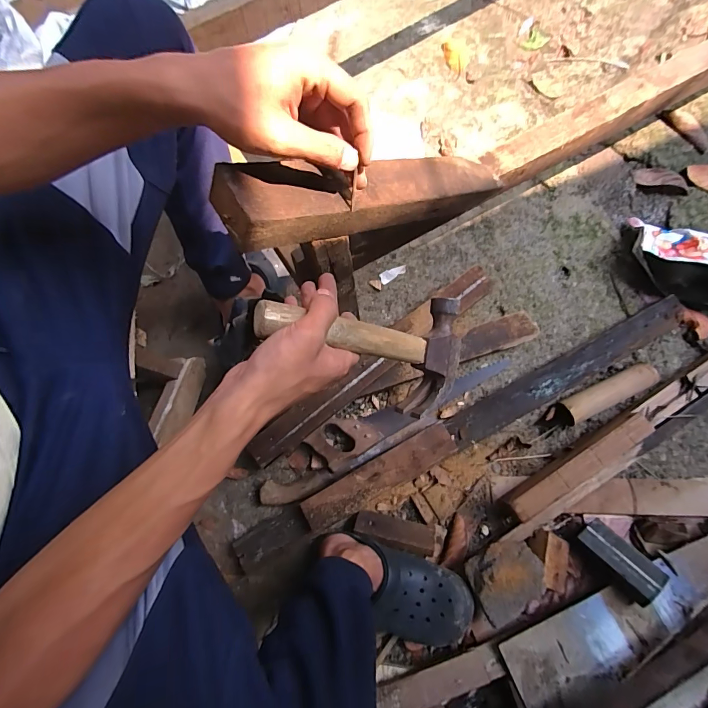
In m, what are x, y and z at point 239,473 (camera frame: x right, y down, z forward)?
(-0.219, 0.228, 0.723)

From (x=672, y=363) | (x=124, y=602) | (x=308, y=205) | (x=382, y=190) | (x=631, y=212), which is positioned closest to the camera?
(x=124, y=602)

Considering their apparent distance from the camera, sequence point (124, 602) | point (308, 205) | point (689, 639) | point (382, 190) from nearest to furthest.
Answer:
1. point (124, 602)
2. point (308, 205)
3. point (382, 190)
4. point (689, 639)

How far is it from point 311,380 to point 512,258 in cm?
67.5

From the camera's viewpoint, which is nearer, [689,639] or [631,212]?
[689,639]

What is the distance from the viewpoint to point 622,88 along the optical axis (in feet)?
1.757

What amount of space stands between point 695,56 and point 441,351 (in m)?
0.598

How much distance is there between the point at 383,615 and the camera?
574mm

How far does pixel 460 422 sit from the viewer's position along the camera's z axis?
0.689 metres

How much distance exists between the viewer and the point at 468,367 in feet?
2.465

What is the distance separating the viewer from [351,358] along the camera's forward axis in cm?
32.4

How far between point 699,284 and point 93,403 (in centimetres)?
105.0

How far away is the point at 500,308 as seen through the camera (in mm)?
781

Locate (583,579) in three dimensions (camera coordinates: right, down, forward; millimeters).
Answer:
(377, 371, 621)

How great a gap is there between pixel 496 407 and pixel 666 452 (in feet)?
1.059

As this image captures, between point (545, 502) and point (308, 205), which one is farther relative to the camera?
point (545, 502)

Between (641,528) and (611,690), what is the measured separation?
24.2 centimetres

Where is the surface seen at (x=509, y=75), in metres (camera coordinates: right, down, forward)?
(0.382, -0.686, 0.931)

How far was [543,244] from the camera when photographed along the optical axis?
0.805m

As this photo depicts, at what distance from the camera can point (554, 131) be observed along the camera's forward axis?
0.513 metres

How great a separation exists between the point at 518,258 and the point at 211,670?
32.24 inches

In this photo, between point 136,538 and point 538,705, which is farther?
point 538,705

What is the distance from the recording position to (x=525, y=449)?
71.7 cm
